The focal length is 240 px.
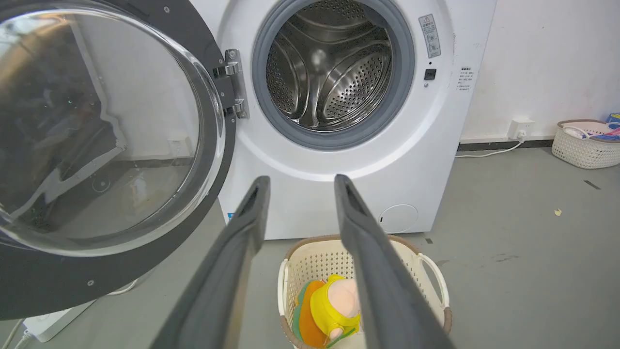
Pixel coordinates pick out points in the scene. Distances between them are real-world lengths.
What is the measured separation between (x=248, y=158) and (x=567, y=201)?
1.133m

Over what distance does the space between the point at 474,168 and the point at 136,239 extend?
1225 millimetres

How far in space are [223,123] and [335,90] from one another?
0.600m

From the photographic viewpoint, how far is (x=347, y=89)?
33.44 inches

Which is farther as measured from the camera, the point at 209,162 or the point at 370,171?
the point at 370,171

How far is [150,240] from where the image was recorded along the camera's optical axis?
0.295 meters

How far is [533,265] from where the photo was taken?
614mm

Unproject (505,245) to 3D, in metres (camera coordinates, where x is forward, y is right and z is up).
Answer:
(0.680, 0.590, -0.229)

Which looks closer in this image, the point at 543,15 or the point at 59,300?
the point at 59,300

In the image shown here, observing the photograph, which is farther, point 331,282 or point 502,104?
point 502,104

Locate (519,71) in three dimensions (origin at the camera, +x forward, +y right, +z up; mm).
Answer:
(979, 917, 422)

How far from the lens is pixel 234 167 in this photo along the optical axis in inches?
22.50

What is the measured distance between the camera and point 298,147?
1.870 feet

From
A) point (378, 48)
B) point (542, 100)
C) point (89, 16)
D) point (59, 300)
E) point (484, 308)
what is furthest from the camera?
point (542, 100)

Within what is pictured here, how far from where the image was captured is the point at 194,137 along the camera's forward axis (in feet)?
1.264

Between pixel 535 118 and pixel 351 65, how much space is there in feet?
3.257

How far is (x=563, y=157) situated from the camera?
1.046 metres

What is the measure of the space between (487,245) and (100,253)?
89.0 cm

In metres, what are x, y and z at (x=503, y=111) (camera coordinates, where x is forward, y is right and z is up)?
(1.074, 0.920, 0.265)

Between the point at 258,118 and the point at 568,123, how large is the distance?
57.12 inches

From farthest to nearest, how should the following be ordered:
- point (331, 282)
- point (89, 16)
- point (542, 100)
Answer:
point (542, 100)
point (331, 282)
point (89, 16)

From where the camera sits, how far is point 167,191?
0.373 meters

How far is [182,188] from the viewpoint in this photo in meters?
0.387
